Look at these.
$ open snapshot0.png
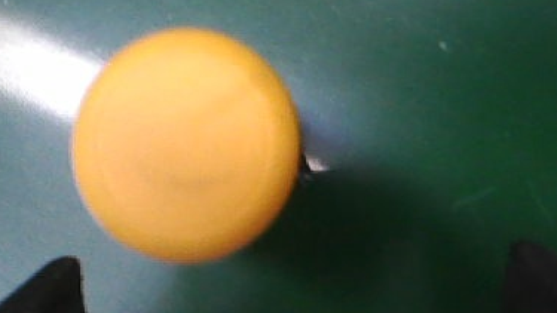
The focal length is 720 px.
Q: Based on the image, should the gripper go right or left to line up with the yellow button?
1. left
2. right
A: 1
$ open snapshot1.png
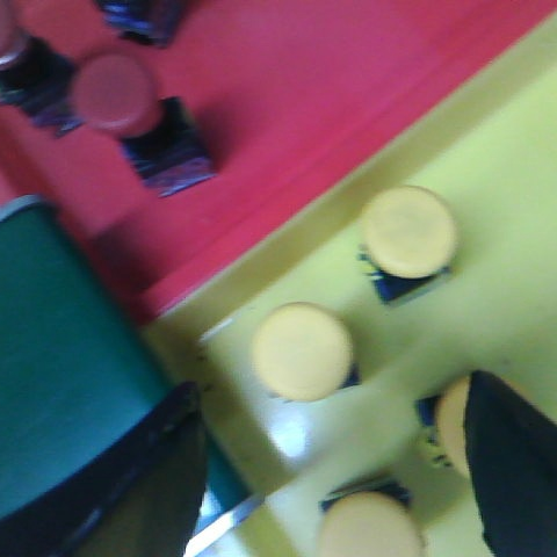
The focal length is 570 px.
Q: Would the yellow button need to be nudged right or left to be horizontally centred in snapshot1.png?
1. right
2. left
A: 2
